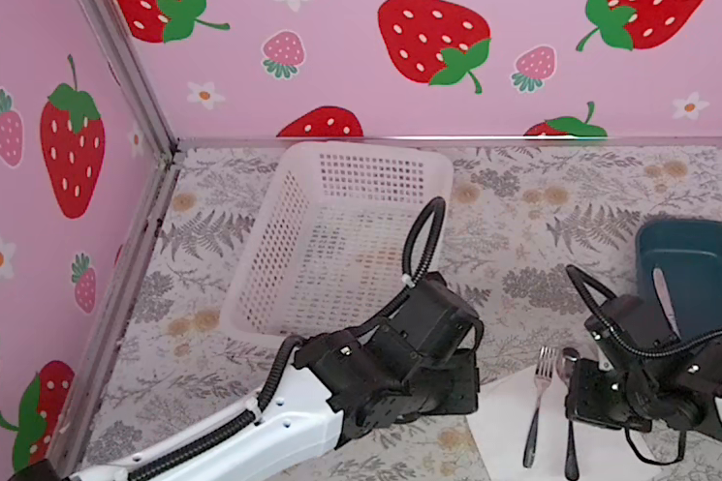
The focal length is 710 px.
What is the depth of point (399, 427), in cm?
91.7
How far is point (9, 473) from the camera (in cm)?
85.6
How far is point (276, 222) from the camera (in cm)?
103.5
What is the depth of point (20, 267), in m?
0.869
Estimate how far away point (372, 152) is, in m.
1.093
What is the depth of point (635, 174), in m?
1.206
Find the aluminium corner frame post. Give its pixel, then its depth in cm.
(157, 92), 119.4 cm
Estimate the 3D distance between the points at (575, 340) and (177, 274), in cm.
60.0
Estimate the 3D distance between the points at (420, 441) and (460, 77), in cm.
59.1
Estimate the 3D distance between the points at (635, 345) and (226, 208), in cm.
74.1
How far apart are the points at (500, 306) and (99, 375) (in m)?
0.574
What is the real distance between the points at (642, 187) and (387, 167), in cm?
42.6
